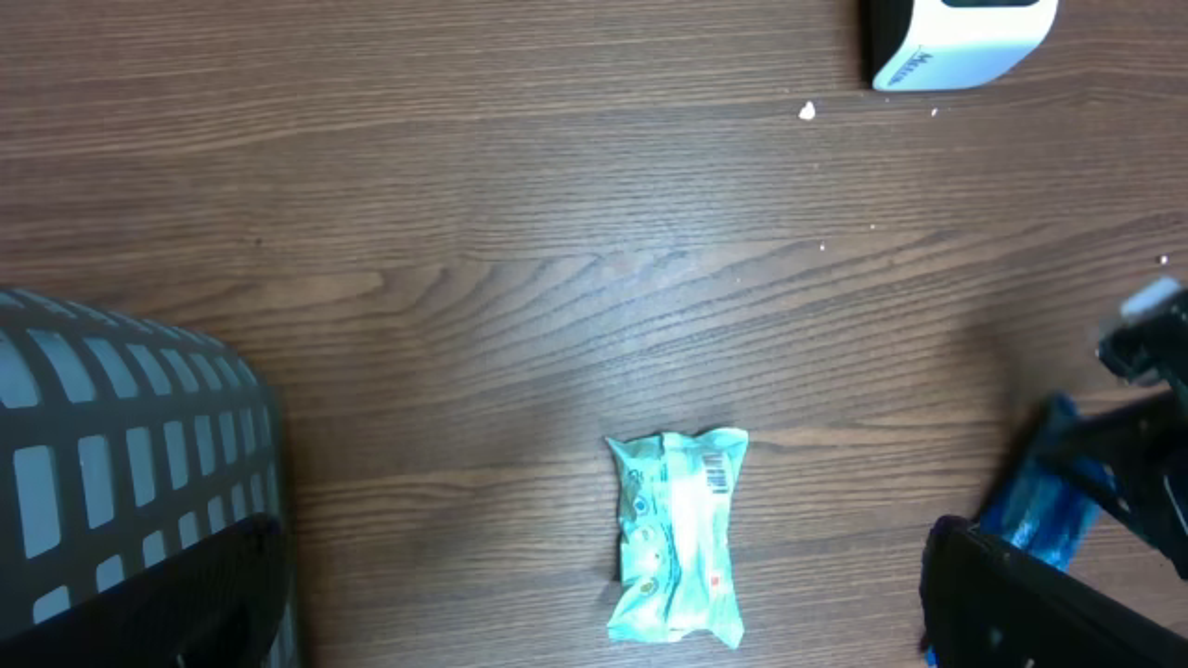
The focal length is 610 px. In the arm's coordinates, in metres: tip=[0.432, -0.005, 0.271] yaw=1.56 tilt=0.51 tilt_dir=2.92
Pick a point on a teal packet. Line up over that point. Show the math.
Teal packet: pixel (678, 470)
Spot straight below the gripper: (542, 407)
Gap right in the picture ≈ 0.079 m
Gap up in the picture ≈ -0.034 m
Picture right, in the arm's axes = (cos(yaw), sin(yaw)) = (cos(1.56), sin(1.56)) = (0.011, 1.000)
Picture up, in the arm's axes = (-sin(yaw), cos(yaw)) = (-1.000, 0.011)
Move = gap right · picture right + gap up · picture up = 0.079 · (0.011, 1.000) + (-0.034) · (-1.000, 0.011) = (0.035, 0.079) m
Goal = tip + move = (0.432, -0.005) + (0.035, 0.079) = (0.467, 0.074) m
Length of the move = √(0.035² + 0.079²) = 0.086 m
Lined up before the move (within 0.02 m)? 0.086 ≥ 0.02, so no
